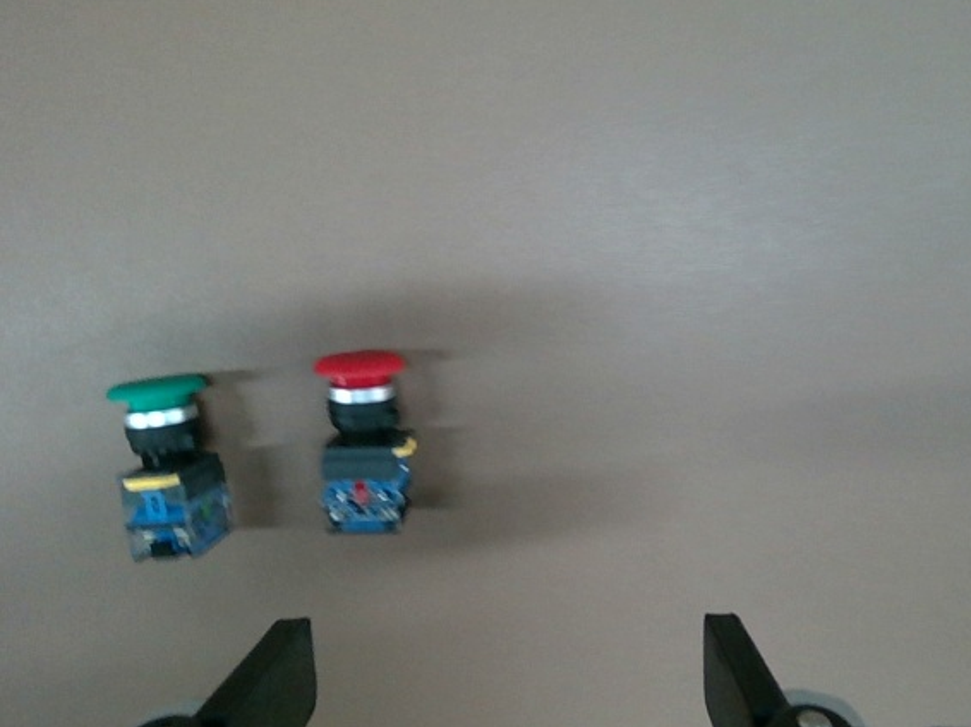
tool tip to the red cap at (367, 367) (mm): 157
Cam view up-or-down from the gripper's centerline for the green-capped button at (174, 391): up
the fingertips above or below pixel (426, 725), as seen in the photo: above
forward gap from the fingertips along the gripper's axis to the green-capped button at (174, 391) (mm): 133
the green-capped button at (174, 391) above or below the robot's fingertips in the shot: above
